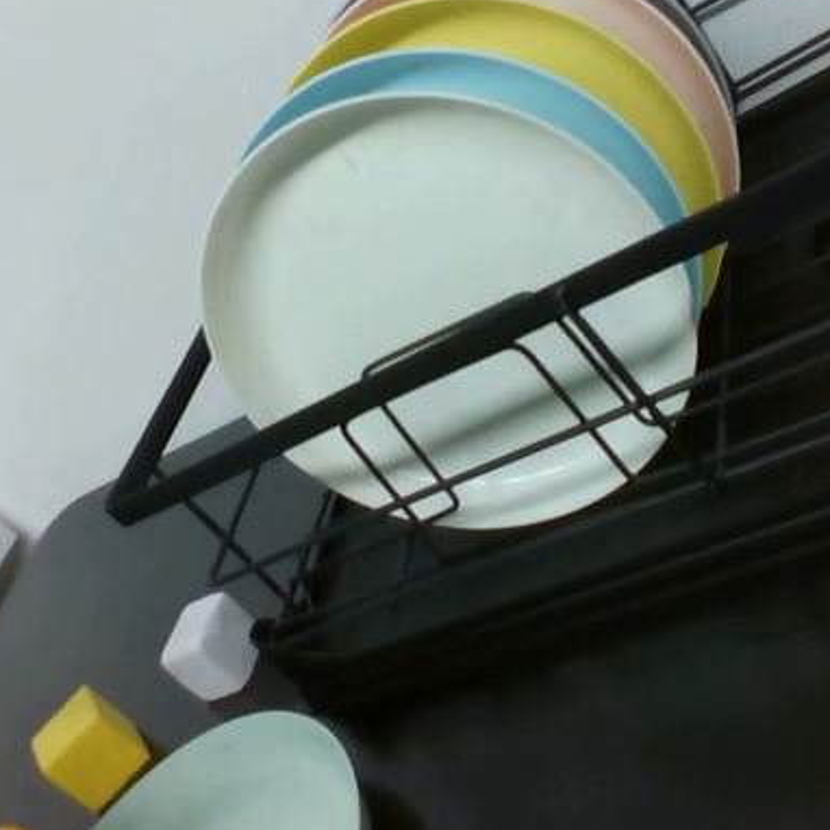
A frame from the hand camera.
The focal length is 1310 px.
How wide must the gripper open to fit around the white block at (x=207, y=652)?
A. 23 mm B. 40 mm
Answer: B. 40 mm
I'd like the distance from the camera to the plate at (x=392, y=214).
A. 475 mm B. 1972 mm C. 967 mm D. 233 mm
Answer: A. 475 mm
